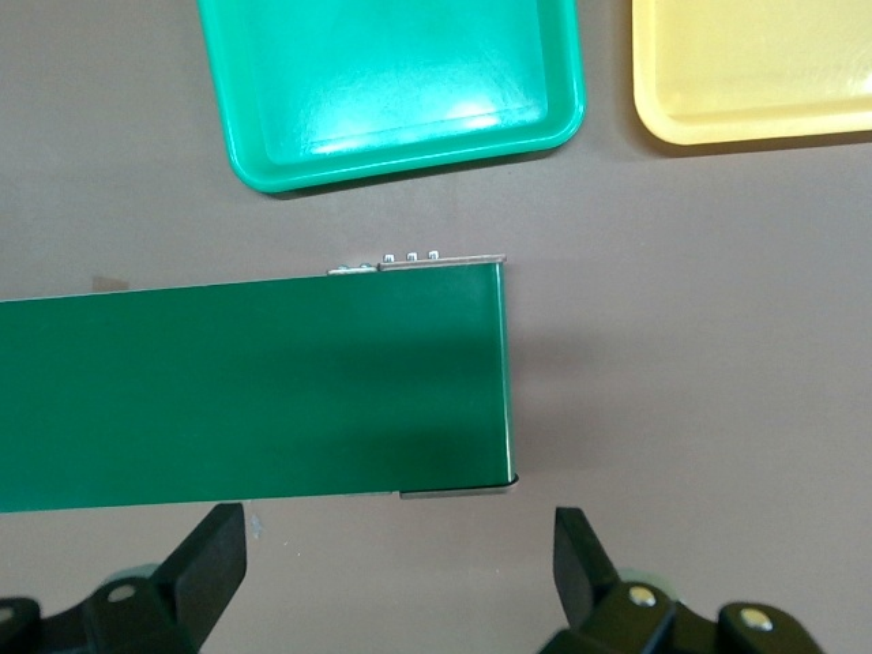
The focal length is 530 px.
To put the yellow tray at pixel <725, 68> at the image centre by sliding the object itself, should it move right or left?
Answer:
Left
If the gripper is at the image centre, which way, left or right, must it move in the image to reach the yellow tray at pixel <725, 68>?
Answer:
Right
